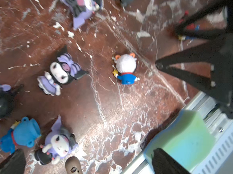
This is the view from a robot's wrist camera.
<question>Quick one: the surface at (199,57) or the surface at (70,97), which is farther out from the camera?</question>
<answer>surface at (70,97)</answer>
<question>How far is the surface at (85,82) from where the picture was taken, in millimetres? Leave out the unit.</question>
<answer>208</answer>
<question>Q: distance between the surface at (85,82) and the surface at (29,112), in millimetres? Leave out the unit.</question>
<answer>92</answer>
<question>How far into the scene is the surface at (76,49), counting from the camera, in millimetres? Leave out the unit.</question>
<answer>204</answer>
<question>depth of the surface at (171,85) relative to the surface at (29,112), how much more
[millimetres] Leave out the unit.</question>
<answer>104</answer>
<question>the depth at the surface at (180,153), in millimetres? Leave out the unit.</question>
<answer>235</answer>
